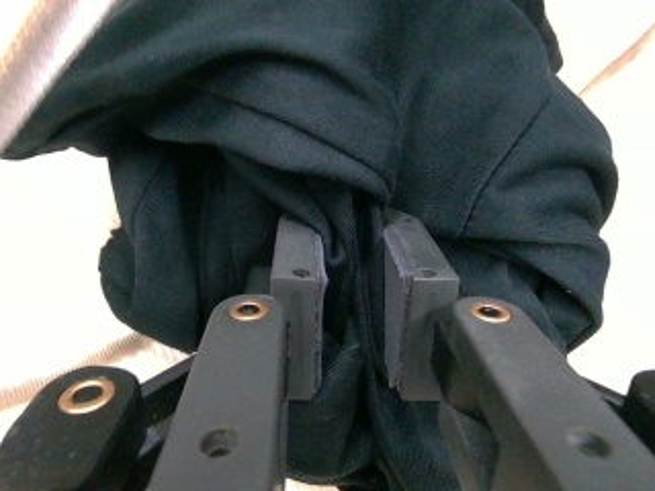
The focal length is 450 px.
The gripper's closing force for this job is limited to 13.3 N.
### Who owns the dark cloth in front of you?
I can't tell who owns the dark cloth from a photo.

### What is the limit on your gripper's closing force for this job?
The closing force is limited to 13.3 N.

### farther from camera: the black garment at pixel 375,101 or the surface at 641,318?
the surface at 641,318

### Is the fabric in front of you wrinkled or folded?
Yes, the fabric is bunched up with folds and wrinkles.

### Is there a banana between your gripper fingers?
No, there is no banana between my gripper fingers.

